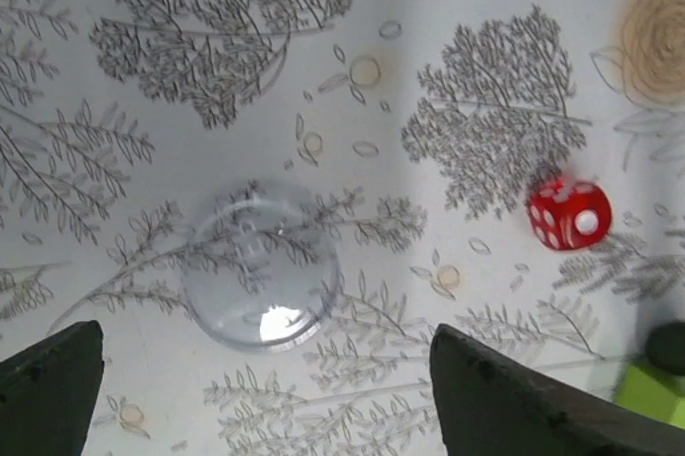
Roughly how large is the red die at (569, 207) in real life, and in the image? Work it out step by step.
Physical size ≈ 2.1 cm
Endpoints: (569, 182), (569, 250)
Size in the image = 250 - 182 = 68 px
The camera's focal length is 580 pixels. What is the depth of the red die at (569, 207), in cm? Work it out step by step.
Distance = focal length * physical size / size in the image = 580 * 2.1 / 68 = 17.9 cm
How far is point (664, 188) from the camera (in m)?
0.190
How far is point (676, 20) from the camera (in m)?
0.174
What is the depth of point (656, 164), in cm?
18.7
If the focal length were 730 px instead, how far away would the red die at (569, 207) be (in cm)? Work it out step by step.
Distance = focal length * physical size / size in the image = 730 * 2.1 / 68 = 22.5 cm
